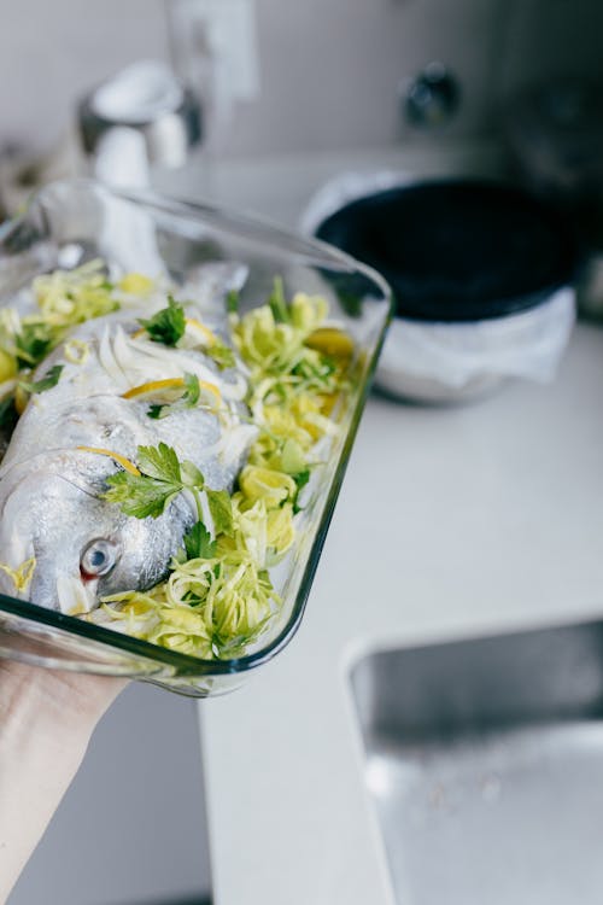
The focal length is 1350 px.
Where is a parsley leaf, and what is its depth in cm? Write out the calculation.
Position in the image: (153, 482)
Edge pixels: (105, 498), (195, 466)
Size in the image = sqrt((195 - 105)^2 + (498 - 466)^2) = 96 px
Physical size: about 4.8 cm
Depth = focal length * physical size / size in the image = 1350 * 4.8 / 96 = 67.5 cm
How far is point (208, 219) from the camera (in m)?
0.908
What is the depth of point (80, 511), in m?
0.655
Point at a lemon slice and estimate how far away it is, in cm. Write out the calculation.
Position in the image: (173, 392)
Edge pixels: (122, 393), (221, 393)
Size in the image = 221 - 122 = 99 px
Physical size: about 5.2 cm
Depth = focal length * physical size / size in the image = 1350 * 5.2 / 99 = 70.9 cm
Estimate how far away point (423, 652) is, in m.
0.939
